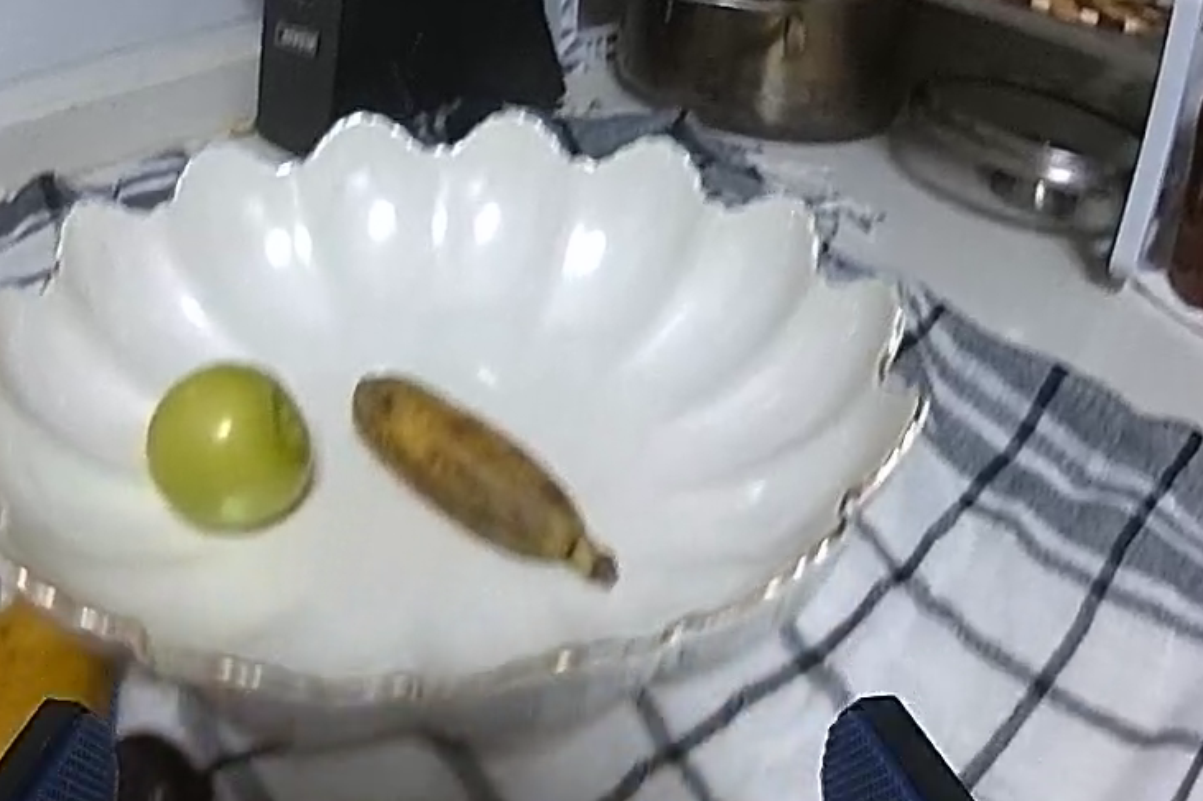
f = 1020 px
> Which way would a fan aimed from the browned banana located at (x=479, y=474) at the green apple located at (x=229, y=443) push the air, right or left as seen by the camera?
left
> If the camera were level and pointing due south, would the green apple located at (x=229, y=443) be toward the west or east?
east
